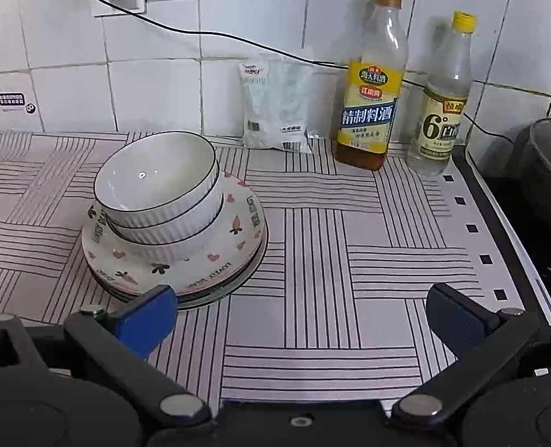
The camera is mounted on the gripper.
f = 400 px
> Depth estimate for point 253,27, please. (in mm)
518mm, roughly.
> how far between point 79,56 and the white bag at 277,104
(in mm)
Around 324mm.
> Need depth of point 159,17 from the camera. (in mm)
About 503mm.
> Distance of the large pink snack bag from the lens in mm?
I don't see a large pink snack bag.
